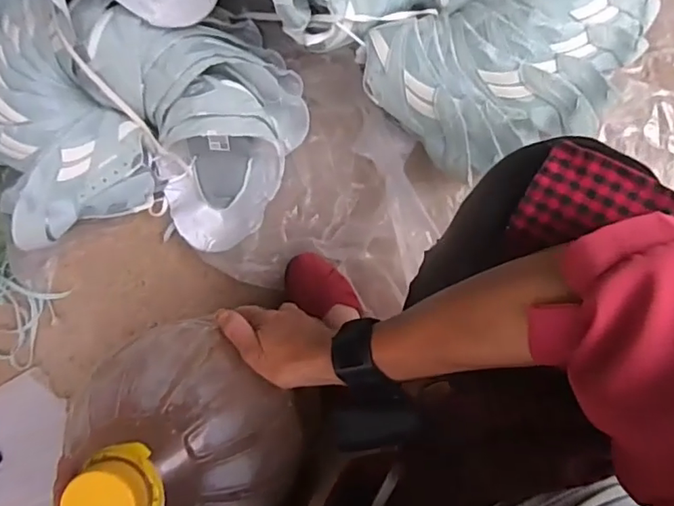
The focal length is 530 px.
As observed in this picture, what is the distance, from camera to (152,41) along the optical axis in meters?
0.609

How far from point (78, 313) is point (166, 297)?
129 millimetres

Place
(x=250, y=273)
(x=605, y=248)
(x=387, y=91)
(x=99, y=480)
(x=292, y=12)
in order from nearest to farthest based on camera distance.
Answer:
1. (x=605, y=248)
2. (x=99, y=480)
3. (x=292, y=12)
4. (x=387, y=91)
5. (x=250, y=273)

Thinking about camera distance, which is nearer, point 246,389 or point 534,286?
point 534,286

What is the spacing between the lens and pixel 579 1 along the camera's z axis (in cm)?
56.8

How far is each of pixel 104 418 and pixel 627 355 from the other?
339mm

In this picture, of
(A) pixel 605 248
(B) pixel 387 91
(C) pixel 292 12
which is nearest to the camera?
(A) pixel 605 248

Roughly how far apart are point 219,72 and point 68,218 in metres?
0.252

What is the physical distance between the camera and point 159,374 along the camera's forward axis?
0.414 m

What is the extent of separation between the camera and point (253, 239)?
0.717 m

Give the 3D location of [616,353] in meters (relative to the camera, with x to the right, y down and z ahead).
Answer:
(0.123, 0.044, 0.234)

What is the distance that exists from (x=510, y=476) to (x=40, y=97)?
618mm

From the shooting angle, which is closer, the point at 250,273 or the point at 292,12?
the point at 292,12

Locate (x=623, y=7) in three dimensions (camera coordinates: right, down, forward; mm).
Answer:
(328, -281, 606)

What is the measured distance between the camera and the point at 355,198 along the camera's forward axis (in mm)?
720

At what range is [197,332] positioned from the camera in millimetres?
474

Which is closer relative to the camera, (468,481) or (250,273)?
(468,481)

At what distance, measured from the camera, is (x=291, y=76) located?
2.280ft

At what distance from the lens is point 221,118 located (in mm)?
648

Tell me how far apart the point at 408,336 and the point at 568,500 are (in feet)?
0.443

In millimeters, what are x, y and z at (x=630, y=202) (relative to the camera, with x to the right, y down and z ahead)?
(173, -30, 312)

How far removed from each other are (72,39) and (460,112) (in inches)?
17.13

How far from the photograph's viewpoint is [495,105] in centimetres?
59.9
